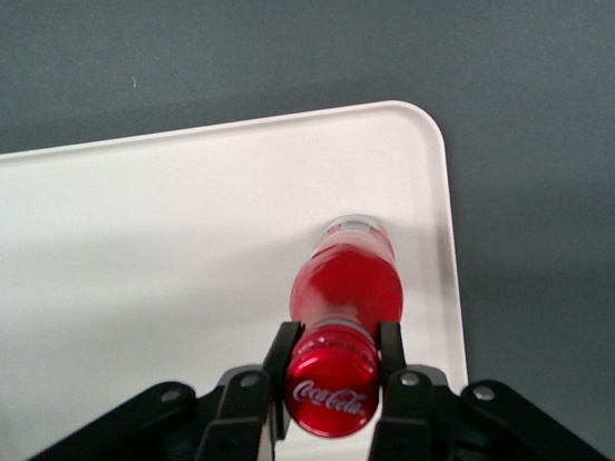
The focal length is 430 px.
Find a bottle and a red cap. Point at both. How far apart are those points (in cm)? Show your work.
Bottle: at (348, 292), depth ≈ 15.5 cm
Red cap: at (332, 371), depth ≈ 11.2 cm
Gap in the image plane ≈ 1.2 cm
Depth gap = 15.5 − 11.2 = 4.3 cm
Total distance = √(gap in the image plane² + depth gap²) = √(1.2² + 4.3²) = 4.5 cm
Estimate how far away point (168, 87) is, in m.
0.286
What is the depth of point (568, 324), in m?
0.315
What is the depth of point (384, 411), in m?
0.094
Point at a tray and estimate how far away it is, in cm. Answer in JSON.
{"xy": [154, 251], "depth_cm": 30.3}
